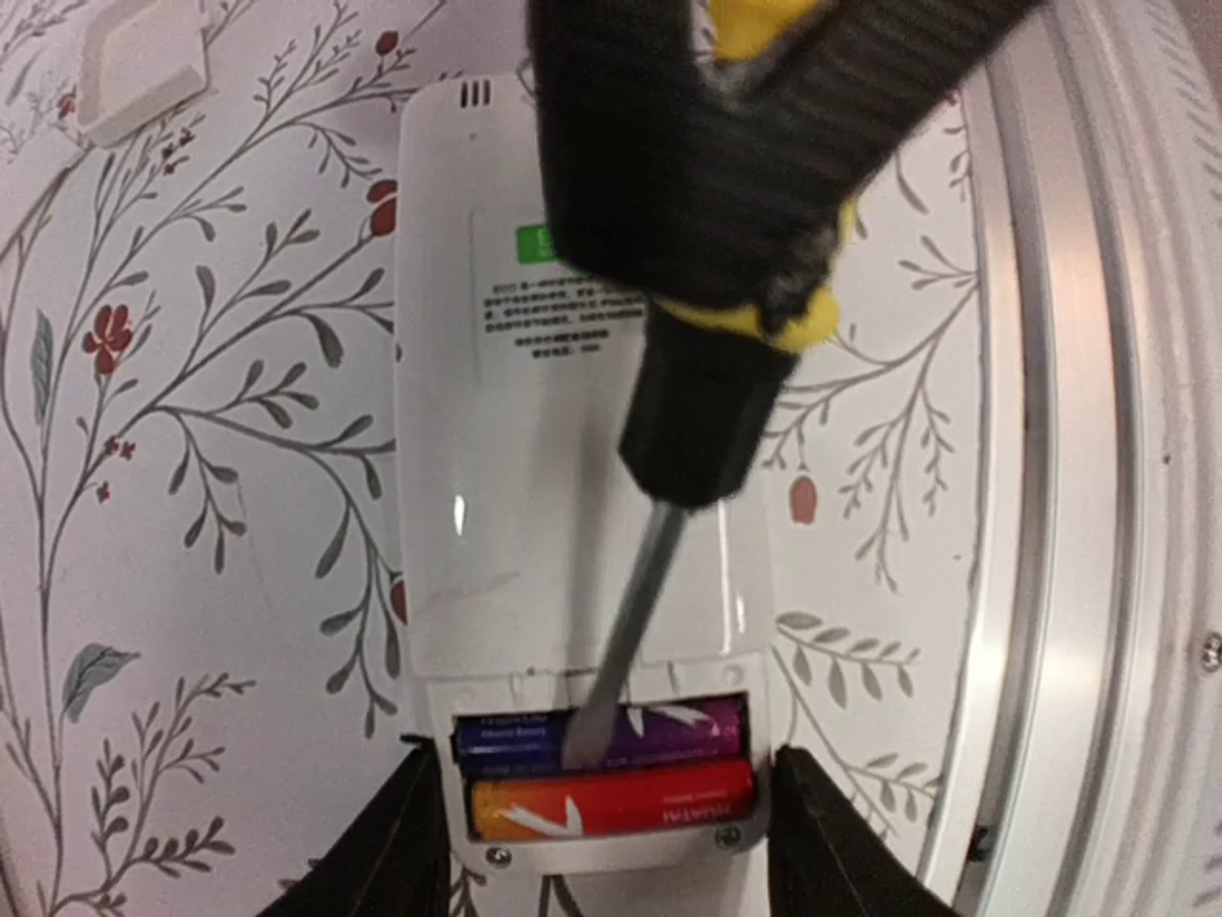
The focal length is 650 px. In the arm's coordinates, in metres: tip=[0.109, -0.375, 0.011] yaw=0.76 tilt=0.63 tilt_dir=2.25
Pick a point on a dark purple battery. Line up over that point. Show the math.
Dark purple battery: at (694, 730)
Spot straight below the gripper: (608, 779)
Offset right in the picture ~ 0.012 m
Offset up in the picture ~ 0.009 m
Picture right, in the arm's axes = (cos(yaw), sin(yaw)) = (cos(0.76), sin(0.76)) = (0.725, 0.689)
Picture up, in the arm's axes = (-sin(yaw), cos(yaw)) = (-0.689, 0.725)
Move = offset right * picture right + offset up * picture up = 0.012 * (0.725, 0.689) + 0.009 * (-0.689, 0.725) = (0.002, 0.015) m
New position = tip + move = (0.109, -0.375) + (0.002, 0.015) = (0.111, -0.360) m
Length of the move = sqrt(0.002**2 + 0.015**2) = 0.015 m
Lined up before moving (within 0.02 m)? 0.015 < 0.02, so yes
